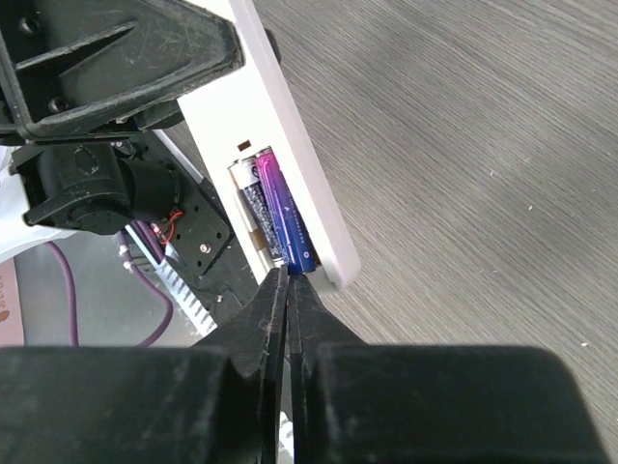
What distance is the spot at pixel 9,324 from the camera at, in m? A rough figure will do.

About 0.61 metres from the camera.

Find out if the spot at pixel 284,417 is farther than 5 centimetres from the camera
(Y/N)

Y.

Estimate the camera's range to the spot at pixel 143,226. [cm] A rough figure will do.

Somewhere near 48 centimetres.

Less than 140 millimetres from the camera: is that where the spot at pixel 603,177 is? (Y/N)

N.

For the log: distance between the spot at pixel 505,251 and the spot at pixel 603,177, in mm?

~74 millimetres

